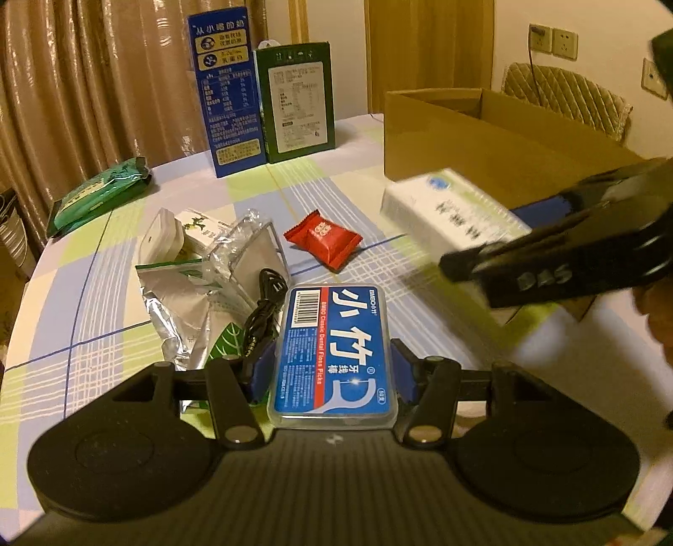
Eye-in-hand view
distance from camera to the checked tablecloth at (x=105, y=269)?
312 millimeters
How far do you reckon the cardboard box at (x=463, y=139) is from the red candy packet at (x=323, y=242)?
174 millimeters
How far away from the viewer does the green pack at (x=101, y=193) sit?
401 millimeters
